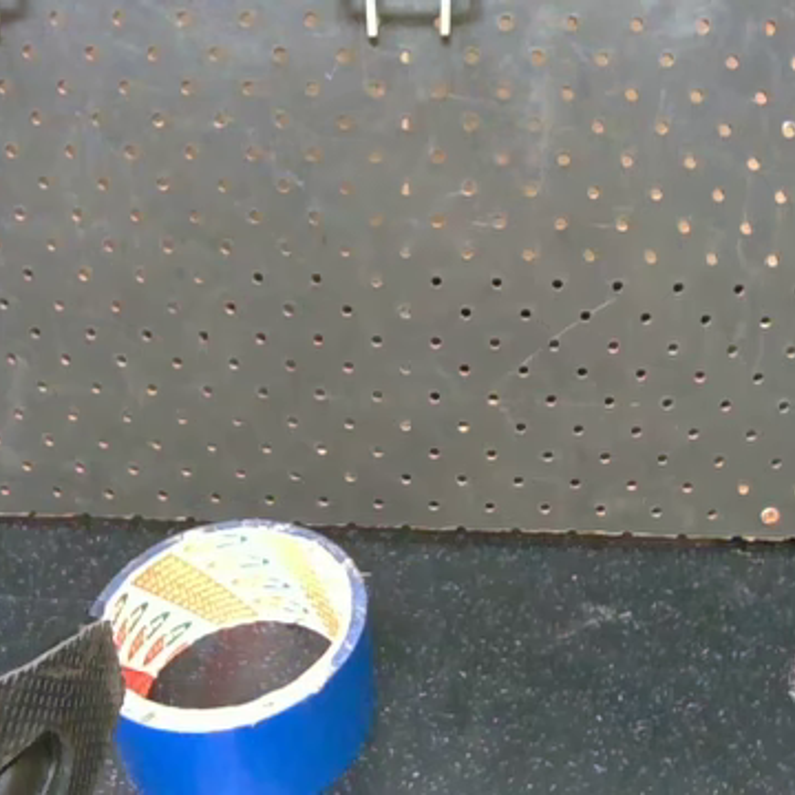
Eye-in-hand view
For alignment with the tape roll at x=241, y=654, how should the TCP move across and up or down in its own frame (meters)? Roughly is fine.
Left 0.09 m / down 0.14 m.
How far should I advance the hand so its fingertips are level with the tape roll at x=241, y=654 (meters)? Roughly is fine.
Approx. 0.13 m.
